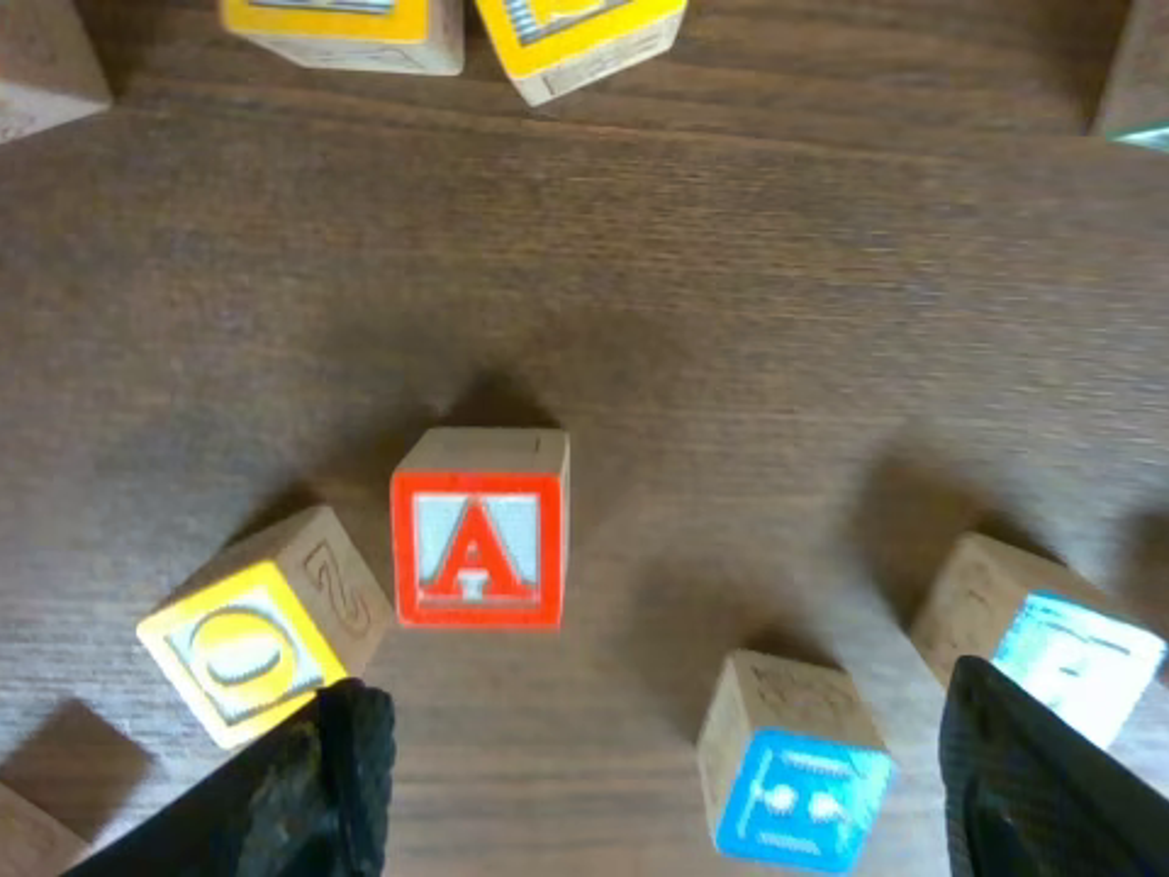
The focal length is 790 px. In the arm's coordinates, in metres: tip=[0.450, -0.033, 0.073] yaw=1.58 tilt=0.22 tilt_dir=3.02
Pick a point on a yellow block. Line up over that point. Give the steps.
Yellow block: at (566, 40)
Where the gripper would land: (624, 505)
Offset right in the picture ~ -0.009 m
Offset up in the picture ~ 0.086 m
Picture right, in the arm's axes = (cos(yaw), sin(yaw)) = (cos(1.58), sin(1.58)) = (-0.009, 1.000)
Picture up, in the arm's axes = (-sin(yaw), cos(yaw)) = (-1.000, -0.009)
Move = offset right * picture right + offset up * picture up = -0.009 * (-0.009, 1.000) + 0.086 * (-1.000, -0.009) = (-0.086, -0.010) m
New position = tip + move = (0.450, -0.033) + (-0.086, -0.010) = (0.364, -0.043) m
Distance to move = sqrt((-0.086)**2 + (-0.010)**2) = 0.087 m
Lined up to begin with (within 0.02 m)? 0.087 >= 0.02, so no
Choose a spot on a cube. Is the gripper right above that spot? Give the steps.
Cube: at (478, 488)
Where the gripper would land: (624, 505)
Offset right in the picture ~ -0.026 m
Offset up in the picture ~ 0.013 m
Picture right, in the arm's axes = (cos(yaw), sin(yaw)) = (cos(1.58), sin(1.58)) = (-0.009, 1.000)
Picture up, in the arm's axes = (-sin(yaw), cos(yaw)) = (-1.000, -0.009)
Move = offset right * picture right + offset up * picture up = -0.026 * (-0.009, 1.000) + 0.013 * (-1.000, -0.009) = (-0.013, -0.026) m
New position = tip + move = (0.450, -0.033) + (-0.013, -0.026) = (0.437, -0.059) m
Distance to move = sqrt((-0.013)**2 + (-0.026)**2) = 0.029 m
Lined up (within 0.02 m)? 0.029 >= 0.02, so no
